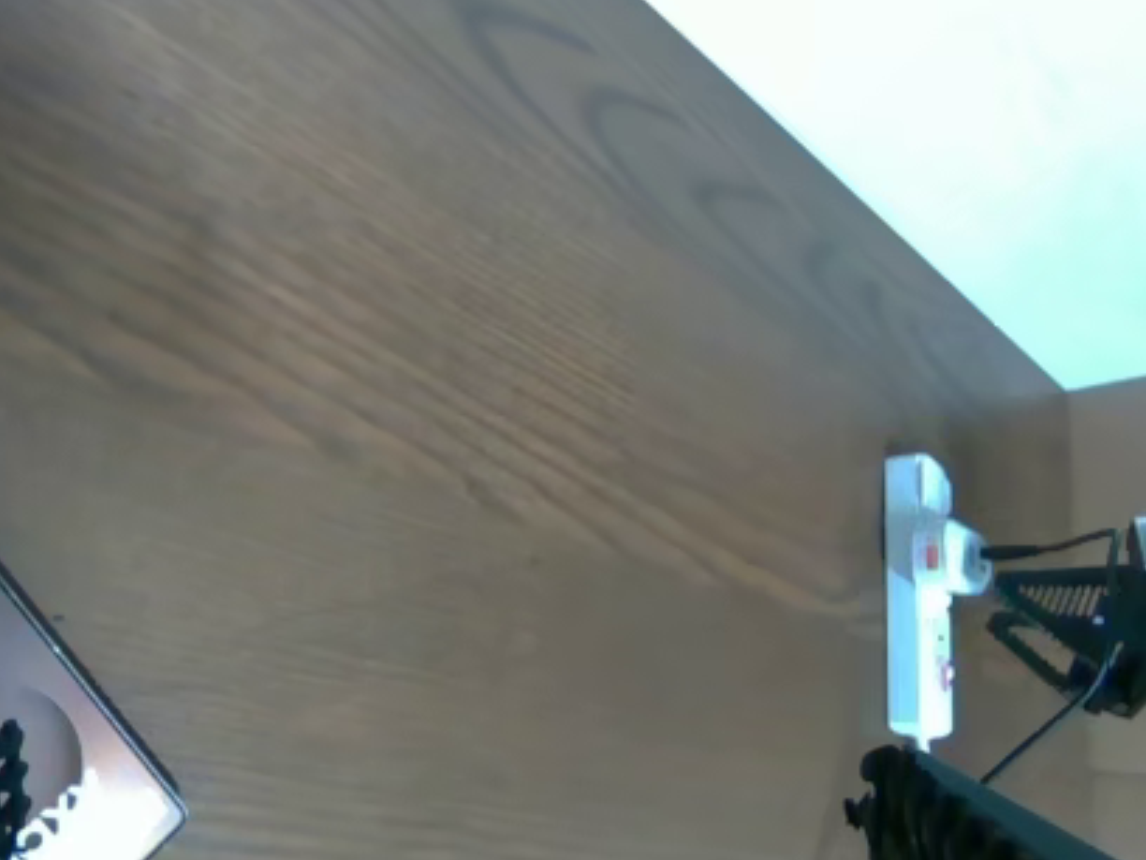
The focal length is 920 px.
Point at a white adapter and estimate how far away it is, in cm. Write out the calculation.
Position in the image: (939, 569)
Edges: (934, 459), (942, 734)
Size in the image = √((942 − 934)² + (734 − 459)²) = 275 px
True size ≈ 20.4 cm
Depth = focal length × true size / size in the image = 920 × 20.4 / 275 = 68.2 cm
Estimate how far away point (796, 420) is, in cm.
62.6
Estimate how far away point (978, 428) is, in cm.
85.1
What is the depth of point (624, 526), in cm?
48.9
